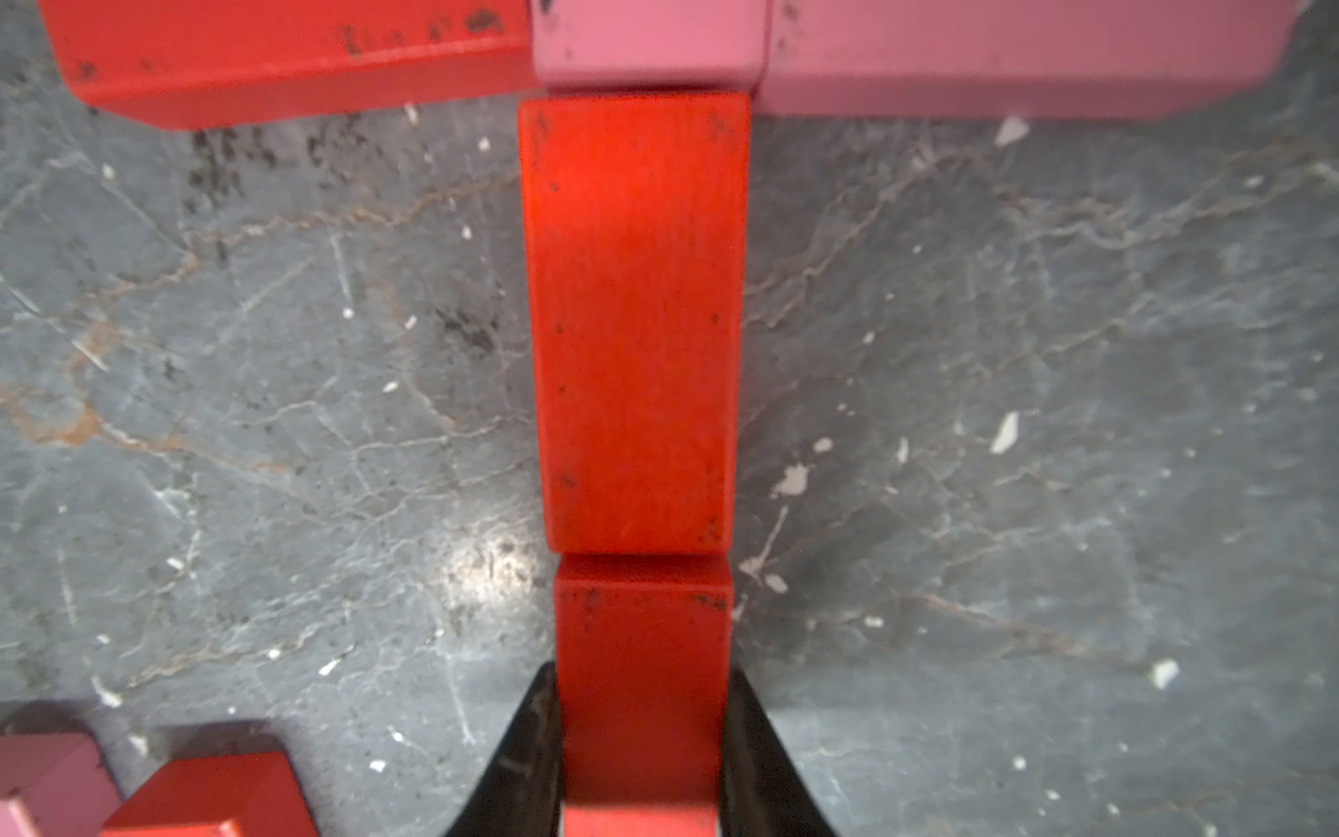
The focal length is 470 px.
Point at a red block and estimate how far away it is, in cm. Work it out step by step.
Position in the image: (643, 636)
Edge pixels: (558, 685), (727, 686)
Apparent size = √((727 − 558)² + (686 − 685)²) = 169 px
Real size ≈ 2.9 cm
Distance = focal length × real size ÷ apparent size = 470 × 2.9 ÷ 169 = 8.1 cm
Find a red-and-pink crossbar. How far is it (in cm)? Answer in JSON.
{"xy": [653, 36], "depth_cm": 5.7}
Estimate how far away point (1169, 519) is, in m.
0.087
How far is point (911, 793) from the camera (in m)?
0.103
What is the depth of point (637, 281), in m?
0.065
